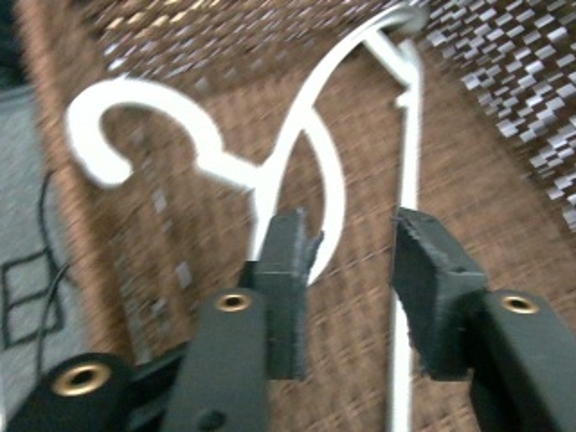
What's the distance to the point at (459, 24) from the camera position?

Somewhere near 286 mm.

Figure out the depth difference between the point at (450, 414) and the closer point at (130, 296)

62 mm farther.

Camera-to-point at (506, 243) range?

It's about 250 mm away.

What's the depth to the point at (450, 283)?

About 73 mm.

